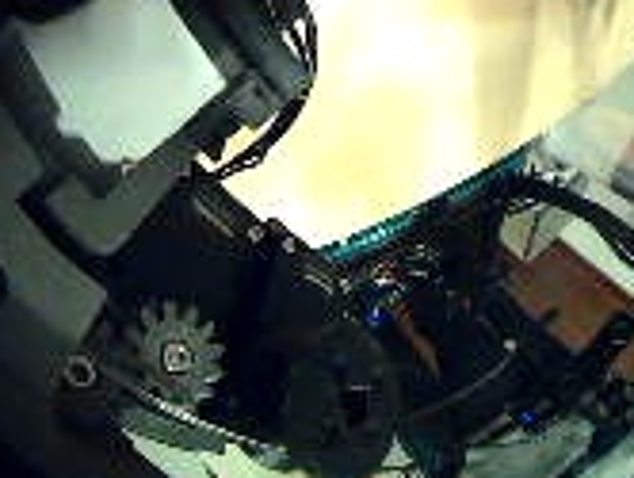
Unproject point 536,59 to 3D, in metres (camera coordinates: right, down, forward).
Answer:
(0.188, -0.124, 0.170)

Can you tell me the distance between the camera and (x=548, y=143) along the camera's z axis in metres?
0.31

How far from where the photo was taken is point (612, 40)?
19.3 centimetres

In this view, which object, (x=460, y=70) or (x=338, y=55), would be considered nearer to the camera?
(x=338, y=55)

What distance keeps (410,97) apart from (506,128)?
0.405 feet

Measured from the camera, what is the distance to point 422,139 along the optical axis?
191 millimetres

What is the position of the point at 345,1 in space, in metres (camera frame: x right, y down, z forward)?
(0.012, -0.108, 0.104)

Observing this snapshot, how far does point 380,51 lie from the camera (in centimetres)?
13.1

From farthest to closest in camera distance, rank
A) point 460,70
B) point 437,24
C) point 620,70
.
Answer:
point 620,70 > point 460,70 > point 437,24

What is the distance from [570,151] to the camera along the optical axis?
0.28 metres

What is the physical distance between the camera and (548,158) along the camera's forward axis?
1.082 ft

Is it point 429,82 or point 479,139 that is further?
point 479,139

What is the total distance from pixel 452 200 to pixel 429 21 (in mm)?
258

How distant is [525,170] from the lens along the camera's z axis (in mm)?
360

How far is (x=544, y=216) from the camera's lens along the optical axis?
3.236 feet

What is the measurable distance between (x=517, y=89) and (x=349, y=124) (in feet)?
0.52

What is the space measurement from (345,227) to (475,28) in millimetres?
174

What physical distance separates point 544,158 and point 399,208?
26.6 cm

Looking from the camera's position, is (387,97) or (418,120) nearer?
(387,97)

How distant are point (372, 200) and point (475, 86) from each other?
115 millimetres

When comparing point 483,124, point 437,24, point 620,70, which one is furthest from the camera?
point 620,70

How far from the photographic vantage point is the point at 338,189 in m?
0.20

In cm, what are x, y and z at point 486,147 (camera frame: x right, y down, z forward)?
(14.8, -6.5, 22.6)
